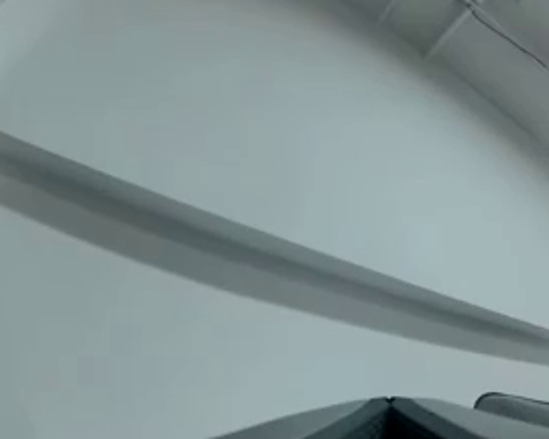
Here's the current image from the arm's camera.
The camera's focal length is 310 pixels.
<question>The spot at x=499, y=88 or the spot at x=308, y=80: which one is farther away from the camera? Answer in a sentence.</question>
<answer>Seen from the camera, of the spot at x=499, y=88 and the spot at x=308, y=80 the further one is the spot at x=499, y=88.</answer>
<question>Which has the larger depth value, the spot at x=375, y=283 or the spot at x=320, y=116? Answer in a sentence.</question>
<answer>Of the spot at x=375, y=283 and the spot at x=320, y=116, the one sitting further away is the spot at x=320, y=116.</answer>
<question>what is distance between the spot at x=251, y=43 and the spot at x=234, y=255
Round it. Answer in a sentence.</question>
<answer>Measured in 3D, the distance from the spot at x=251, y=43 to the spot at x=234, y=255 is 91 centimeters.</answer>
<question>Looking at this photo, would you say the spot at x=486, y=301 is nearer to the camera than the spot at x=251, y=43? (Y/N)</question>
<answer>Y</answer>
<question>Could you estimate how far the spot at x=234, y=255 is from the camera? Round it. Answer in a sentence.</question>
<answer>The photo places the spot at x=234, y=255 at a depth of 105 centimeters.</answer>
